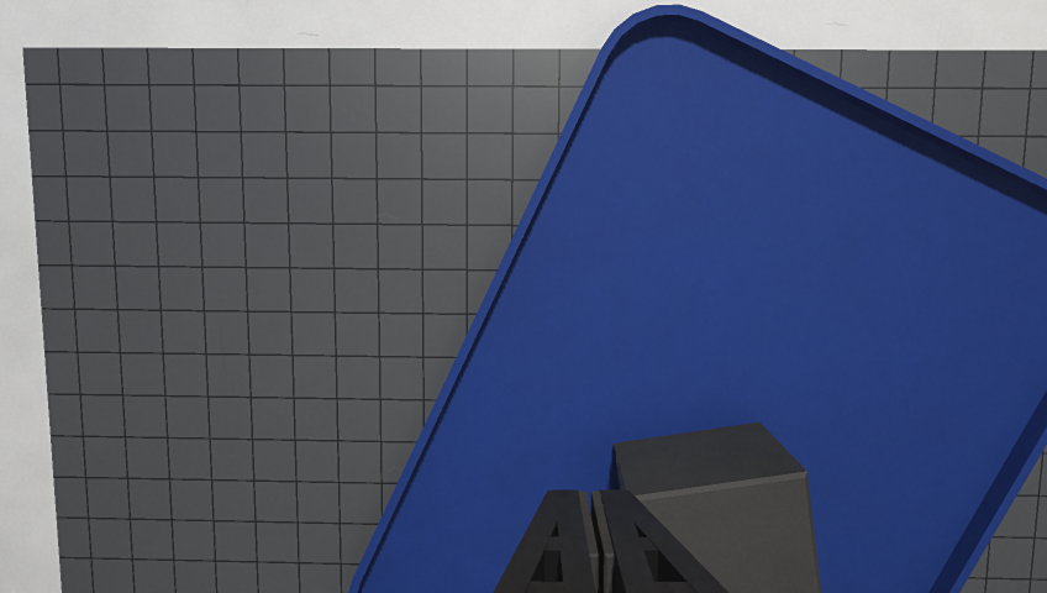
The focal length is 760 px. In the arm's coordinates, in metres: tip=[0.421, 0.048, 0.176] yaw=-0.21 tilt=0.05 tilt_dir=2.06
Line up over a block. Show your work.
Block: at (730, 504)
Spot straight below the gripper: (563, 334)
Error right in the image ≈ 0.050 m
Error up in the image ≈ -0.043 m
Image right, in the arm's axes = (cos(yaw), sin(yaw)) = (cos(-0.21), sin(-0.21)) = (0.978, -0.208)
Image up, in the arm's axes = (-sin(yaw), cos(yaw)) = (0.208, 0.978)
Move = error right * image right + error up * image up = 0.050 * (0.978, -0.208) + (-0.043) * (0.208, 0.978) = (0.040, -0.052) m
New position = tip + move = (0.421, 0.048) + (0.040, -0.052) = (0.461, -0.004) m
Length of the move = sqrt(0.040^2 + (-0.052)^2) = 0.066 m
Already lined up (within 0.02 m)? 0.066 >= 0.02, so no
